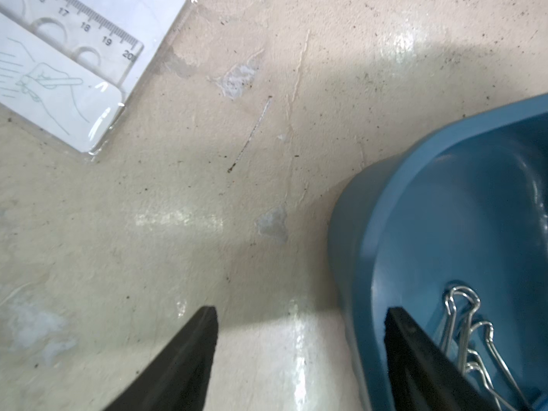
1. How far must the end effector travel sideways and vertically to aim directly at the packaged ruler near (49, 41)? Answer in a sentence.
Depth aside, aligning with the packaged ruler near (49, 41) needs a move of 10.3 cm to the left and 8.6 cm up.
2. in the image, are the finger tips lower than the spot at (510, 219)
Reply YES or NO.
YES.
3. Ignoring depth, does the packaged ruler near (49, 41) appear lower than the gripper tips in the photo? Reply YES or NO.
NO.
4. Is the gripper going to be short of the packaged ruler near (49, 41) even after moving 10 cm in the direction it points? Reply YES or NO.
NO.
